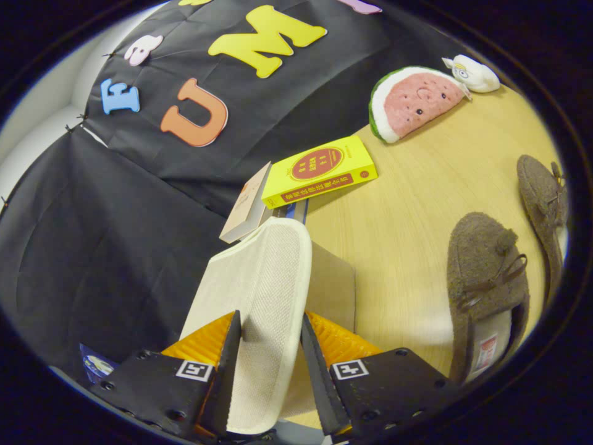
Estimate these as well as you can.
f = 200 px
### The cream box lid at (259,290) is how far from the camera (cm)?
14.7 cm

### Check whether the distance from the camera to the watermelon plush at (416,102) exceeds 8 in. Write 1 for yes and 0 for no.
1

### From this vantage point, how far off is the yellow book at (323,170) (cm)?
41.3 cm

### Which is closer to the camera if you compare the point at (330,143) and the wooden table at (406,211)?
The wooden table at (406,211)

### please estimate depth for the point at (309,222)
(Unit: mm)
446 mm

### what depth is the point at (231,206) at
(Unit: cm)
102.6 cm

